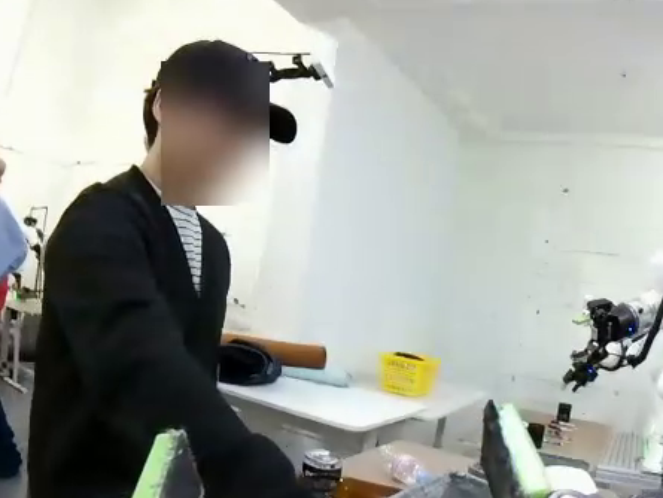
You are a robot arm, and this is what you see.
How much distance separates the camera from pixel (477, 67)? Tell me briefly.
Answer:
Estimated at 2.63 metres.
How far back from the lens is pixel (361, 324)? Tell me briefly.
Answer:
Looks like 2.63 metres.
From the camera, how far is pixel (473, 383)? Tell me briefly.
Answer:
Close to 3.19 metres.
What is the depth value of pixel (237, 376)? Tell me briefly.
Answer:
It's 1.93 metres away.
